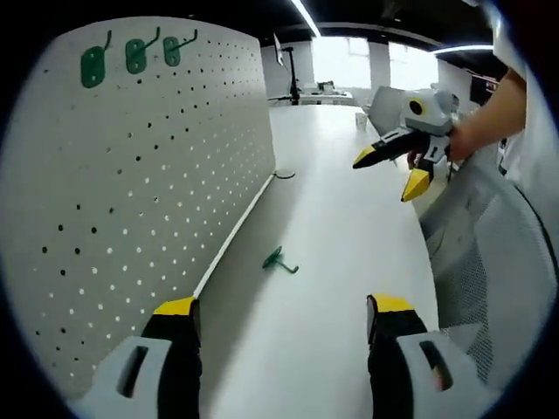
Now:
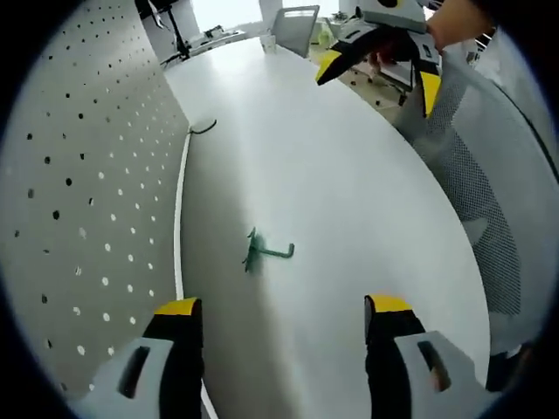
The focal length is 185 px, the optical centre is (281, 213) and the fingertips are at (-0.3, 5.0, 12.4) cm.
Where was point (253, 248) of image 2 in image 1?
[274, 259]
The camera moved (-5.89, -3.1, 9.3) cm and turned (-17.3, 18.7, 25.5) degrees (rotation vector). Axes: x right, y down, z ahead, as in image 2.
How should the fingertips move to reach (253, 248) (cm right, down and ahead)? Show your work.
Same point in image 1: (274, 259)
Lens distortion: small
Corrected for the turn = (274, 259) rotated by (17.3, -18.7, -25.5) degrees = (222, 217)
Parallax in x = 222 - 253 = -31 px
Pixels from centre = 222 - 281 = -59 px
Depth = (focal length * move right - pixels from centre * move ahead) / parallax = (185 * (-5.89) - (-59) * 9.3) / (-31) = (-1089.65 - (-548.7)) / (-31) = -540.95 / (-31) = 17.5 cm
Right of the camera = (x - centre x) * depth / focal length = (253 - 281) * 17.5 / 185 = -2.6 cm
Down from the camera = (y - centre y) * depth / focal length = (248 - 213) * 17.5 / 185 = 3.3 cm
Offset = (right, down, depth) - fingertips = (-2.6, 3.3, 17.5) - (-0.3, 5.0, 12.4) = (-2.3, -1.7, 5.1) cm
If I closed now, would that point be between the fingertips? no
